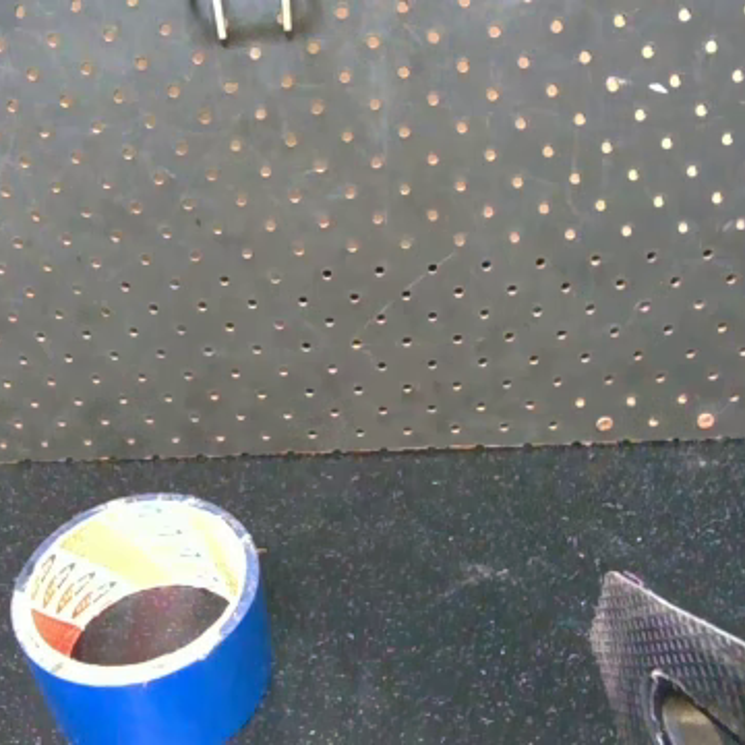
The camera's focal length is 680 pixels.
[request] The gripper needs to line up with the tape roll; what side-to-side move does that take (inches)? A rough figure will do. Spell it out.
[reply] Left by three inches.
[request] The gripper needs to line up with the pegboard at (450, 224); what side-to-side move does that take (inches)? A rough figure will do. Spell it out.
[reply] Right by three inches.
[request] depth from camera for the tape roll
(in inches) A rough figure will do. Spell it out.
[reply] Twelve inches.
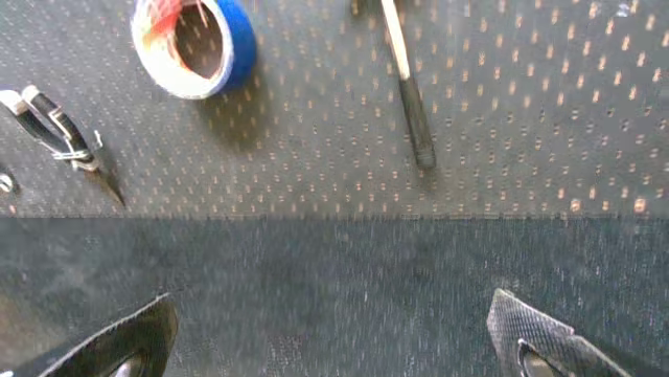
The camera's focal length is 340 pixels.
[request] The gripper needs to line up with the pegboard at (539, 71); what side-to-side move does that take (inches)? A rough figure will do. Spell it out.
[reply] Right by six inches.
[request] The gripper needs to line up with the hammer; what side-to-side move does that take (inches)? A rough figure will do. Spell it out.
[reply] Right by three inches.
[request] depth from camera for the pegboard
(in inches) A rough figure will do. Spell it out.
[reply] Eleven inches.
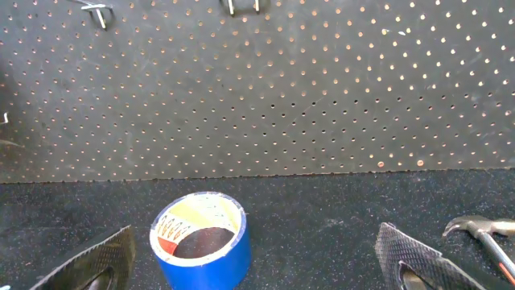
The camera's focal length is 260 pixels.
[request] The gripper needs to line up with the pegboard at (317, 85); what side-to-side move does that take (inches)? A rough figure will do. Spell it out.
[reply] Right by three inches.
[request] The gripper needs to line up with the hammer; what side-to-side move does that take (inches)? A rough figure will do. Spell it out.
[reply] Right by eight inches.
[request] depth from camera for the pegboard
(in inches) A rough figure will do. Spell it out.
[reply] Twelve inches.
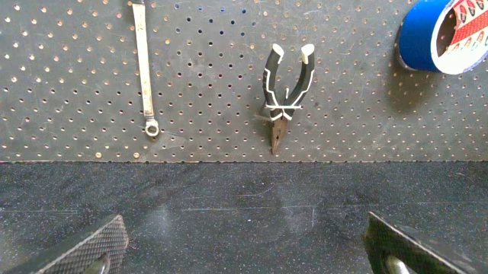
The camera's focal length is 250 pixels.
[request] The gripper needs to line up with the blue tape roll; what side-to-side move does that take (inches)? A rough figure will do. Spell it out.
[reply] Right by eight inches.
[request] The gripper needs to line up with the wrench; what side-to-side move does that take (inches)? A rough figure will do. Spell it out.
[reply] Left by five inches.
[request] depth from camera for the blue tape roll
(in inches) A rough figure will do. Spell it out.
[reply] Eleven inches.
